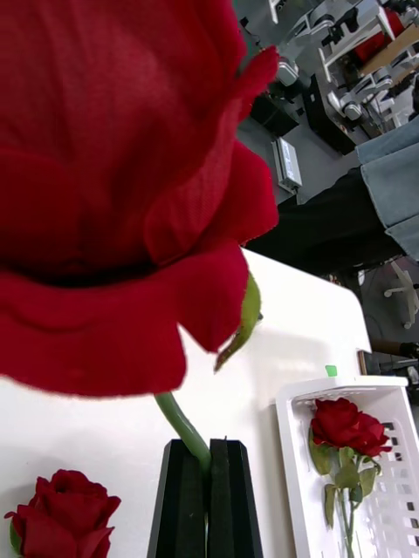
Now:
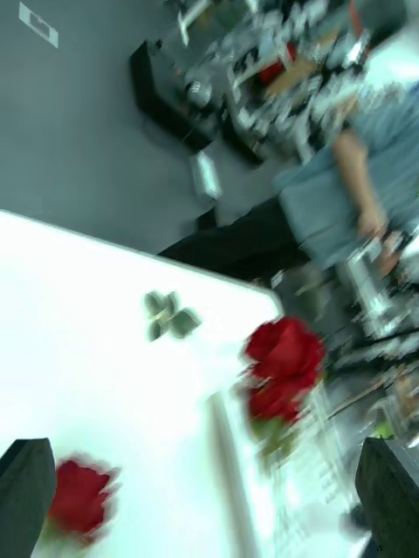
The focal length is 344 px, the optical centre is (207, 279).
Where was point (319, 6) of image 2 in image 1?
out of view
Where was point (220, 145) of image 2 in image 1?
[305, 131]
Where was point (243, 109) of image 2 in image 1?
[334, 90]
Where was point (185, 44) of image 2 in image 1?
[274, 22]
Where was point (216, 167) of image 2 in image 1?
[300, 153]
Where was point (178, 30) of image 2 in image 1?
[267, 8]
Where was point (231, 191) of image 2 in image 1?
[315, 179]
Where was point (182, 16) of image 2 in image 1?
out of view
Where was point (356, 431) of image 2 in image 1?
out of view
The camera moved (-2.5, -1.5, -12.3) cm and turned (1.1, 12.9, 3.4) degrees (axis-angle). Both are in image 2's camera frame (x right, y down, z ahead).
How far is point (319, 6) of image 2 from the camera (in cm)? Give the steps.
Same point in image 1: out of view, so can't triangulate
Depth by eye ≈ 205.7 cm
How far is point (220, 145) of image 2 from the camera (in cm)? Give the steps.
Same point in image 1: (305, 131)
Lens distortion: small
Corrected for the turn = (305, 131) rotated by (-1.1, -12.9, -3.4) degrees = (216, 141)
Parallax in x = 216 - 220 = -4 px, too small to triangulate
Depth by eye ≈ 337.0 cm
